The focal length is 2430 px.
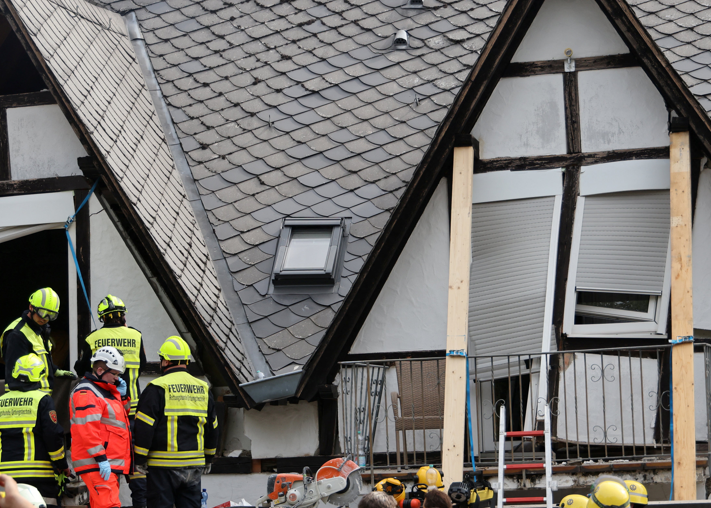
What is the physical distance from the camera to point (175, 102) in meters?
28.5

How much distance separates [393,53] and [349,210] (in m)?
4.33

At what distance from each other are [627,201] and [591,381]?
2040 mm

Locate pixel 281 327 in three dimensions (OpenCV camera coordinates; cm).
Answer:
(-72, 72, 2366)

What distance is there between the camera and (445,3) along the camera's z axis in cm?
3052

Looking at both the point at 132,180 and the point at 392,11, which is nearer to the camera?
the point at 132,180

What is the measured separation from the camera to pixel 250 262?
24963mm

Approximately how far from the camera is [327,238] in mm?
24927

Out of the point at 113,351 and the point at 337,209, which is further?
the point at 337,209

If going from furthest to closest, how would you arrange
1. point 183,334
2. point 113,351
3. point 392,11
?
1. point 392,11
2. point 183,334
3. point 113,351

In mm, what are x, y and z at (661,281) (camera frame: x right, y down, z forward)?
(2901, 258, 23010)

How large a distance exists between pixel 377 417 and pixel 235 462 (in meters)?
1.41

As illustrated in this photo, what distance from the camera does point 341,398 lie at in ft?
74.6

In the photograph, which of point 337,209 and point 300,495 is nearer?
point 300,495

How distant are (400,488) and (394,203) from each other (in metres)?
5.40

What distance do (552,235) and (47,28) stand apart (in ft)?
18.1

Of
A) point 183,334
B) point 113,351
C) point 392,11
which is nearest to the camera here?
point 113,351

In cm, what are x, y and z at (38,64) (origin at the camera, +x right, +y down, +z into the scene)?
(-299, -179, 2292)

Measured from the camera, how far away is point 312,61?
2926 centimetres

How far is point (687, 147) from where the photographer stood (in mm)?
22345

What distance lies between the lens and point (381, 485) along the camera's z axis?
2036 cm

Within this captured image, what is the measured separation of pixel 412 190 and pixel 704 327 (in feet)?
9.92

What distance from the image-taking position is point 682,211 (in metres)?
21.7
